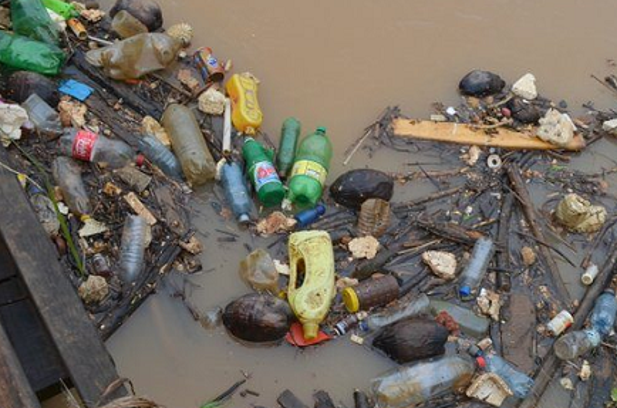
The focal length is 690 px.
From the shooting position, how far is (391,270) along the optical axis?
13.0ft

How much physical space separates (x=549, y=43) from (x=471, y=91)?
974 mm

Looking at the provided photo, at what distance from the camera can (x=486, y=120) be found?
475 centimetres

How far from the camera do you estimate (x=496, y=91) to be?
4.89 meters

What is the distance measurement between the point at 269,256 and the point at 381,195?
2.60 ft

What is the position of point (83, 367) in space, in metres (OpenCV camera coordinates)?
(-0.73, 0.53, 2.26)

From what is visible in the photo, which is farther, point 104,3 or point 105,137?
point 104,3

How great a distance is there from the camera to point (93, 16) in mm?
4854

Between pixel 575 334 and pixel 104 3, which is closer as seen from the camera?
pixel 575 334

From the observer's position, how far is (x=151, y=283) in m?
3.75

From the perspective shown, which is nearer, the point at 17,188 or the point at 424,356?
the point at 17,188

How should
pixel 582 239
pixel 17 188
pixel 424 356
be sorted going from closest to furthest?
pixel 17 188 < pixel 424 356 < pixel 582 239

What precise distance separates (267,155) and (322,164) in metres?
0.34

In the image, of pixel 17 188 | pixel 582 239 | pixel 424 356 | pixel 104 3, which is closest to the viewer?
pixel 17 188

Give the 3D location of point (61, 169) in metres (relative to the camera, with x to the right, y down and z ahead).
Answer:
(-1.39, -0.19, 3.99)

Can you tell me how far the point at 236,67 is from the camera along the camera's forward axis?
15.9ft

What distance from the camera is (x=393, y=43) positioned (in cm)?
515

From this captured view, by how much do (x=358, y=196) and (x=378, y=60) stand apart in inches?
54.6

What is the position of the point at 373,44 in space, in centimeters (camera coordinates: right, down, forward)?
(48, -118, 511)

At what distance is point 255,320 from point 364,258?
31.8 inches

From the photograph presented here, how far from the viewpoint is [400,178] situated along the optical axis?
4.40 metres

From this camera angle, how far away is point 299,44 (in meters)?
5.00

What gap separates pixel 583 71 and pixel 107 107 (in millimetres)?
3465
